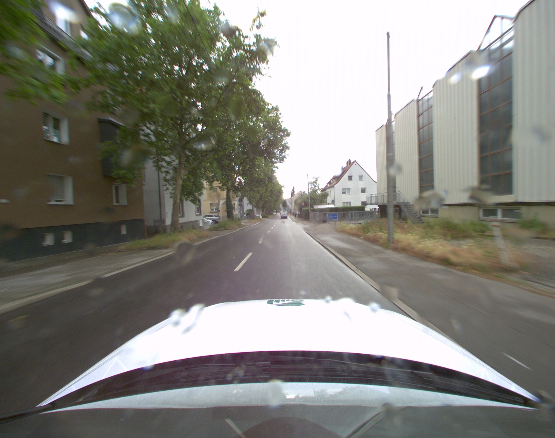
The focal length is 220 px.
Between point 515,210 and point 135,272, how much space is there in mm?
16816

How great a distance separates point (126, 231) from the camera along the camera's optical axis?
16.8 metres

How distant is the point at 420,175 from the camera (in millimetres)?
18756

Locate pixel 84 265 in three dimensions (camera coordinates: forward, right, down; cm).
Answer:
(786, -657, 155)

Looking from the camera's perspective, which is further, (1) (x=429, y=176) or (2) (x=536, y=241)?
(1) (x=429, y=176)

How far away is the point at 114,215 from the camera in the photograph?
15447 mm

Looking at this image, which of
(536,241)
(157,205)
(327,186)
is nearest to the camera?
(536,241)

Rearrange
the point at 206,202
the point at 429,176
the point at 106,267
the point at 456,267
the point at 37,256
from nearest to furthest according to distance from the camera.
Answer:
the point at 456,267
the point at 106,267
the point at 37,256
the point at 429,176
the point at 206,202

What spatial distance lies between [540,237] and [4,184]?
22.3 metres

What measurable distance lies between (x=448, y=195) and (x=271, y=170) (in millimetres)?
38241

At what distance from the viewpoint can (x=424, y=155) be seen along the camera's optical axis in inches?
712

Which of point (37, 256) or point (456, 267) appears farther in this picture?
point (37, 256)

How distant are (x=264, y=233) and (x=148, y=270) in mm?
12069

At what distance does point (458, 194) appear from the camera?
1465 centimetres

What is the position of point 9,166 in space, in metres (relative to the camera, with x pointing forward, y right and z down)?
(9.68, -11.25, -2.18)

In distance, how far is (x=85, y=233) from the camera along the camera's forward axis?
13.2 m

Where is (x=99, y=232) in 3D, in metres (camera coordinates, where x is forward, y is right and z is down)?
(14.28, -11.06, 0.84)

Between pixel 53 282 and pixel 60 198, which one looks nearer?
pixel 53 282

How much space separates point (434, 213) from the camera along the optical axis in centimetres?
1753

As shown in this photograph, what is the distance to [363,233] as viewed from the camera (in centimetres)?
1247

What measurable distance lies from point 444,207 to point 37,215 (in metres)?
24.0

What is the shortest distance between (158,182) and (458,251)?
23.5 m

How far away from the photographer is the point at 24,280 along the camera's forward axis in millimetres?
5987
